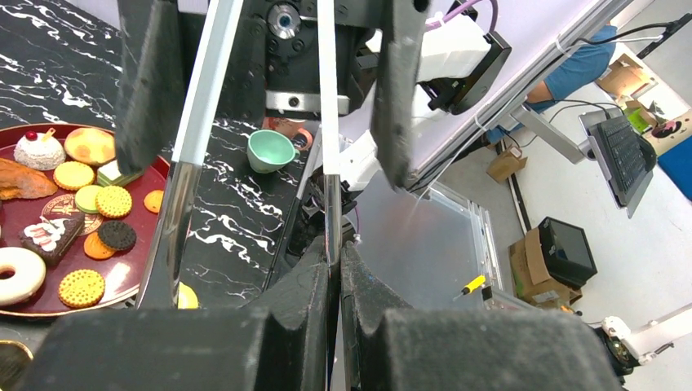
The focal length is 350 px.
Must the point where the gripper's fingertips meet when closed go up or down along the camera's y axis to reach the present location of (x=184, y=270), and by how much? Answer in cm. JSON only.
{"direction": "down", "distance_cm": 8.9}

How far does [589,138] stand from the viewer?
0.614 m

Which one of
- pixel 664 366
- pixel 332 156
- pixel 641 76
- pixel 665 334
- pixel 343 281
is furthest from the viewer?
pixel 641 76

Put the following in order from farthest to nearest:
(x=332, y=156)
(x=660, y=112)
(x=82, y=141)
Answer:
(x=660, y=112)
(x=82, y=141)
(x=332, y=156)

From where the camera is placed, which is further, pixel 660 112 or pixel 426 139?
pixel 660 112

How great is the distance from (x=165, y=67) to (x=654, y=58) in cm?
392.7

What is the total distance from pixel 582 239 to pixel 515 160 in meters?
0.948

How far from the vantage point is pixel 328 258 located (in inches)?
4.56

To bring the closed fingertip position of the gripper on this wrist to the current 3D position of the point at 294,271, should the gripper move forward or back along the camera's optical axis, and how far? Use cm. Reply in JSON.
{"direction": "back", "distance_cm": 4.8}

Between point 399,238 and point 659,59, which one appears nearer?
point 399,238

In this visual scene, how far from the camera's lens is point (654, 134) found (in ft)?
7.527

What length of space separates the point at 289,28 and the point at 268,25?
0.033ft

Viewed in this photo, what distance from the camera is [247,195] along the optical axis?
2.184 ft

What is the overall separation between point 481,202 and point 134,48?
2.869 metres

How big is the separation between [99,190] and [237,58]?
0.456 meters

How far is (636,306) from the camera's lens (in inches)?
72.66

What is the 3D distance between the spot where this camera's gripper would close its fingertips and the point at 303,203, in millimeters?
543

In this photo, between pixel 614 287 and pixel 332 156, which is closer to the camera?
pixel 332 156

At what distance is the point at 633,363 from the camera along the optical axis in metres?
0.807

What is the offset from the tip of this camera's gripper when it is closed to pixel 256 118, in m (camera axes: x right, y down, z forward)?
(-0.040, -0.059, 0.030)

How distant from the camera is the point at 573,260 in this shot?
2.075 meters

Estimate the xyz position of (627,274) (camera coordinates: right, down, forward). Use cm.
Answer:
(162.3, 42.4, 196.0)

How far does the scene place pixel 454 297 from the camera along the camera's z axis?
79.4 centimetres

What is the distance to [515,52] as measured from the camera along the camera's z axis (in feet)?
2.383

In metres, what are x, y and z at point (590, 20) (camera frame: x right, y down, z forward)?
(0.445, -0.317, 0.618)

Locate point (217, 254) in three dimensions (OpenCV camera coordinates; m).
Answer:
(-0.197, 0.090, 0.567)

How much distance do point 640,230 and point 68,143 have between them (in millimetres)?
2632
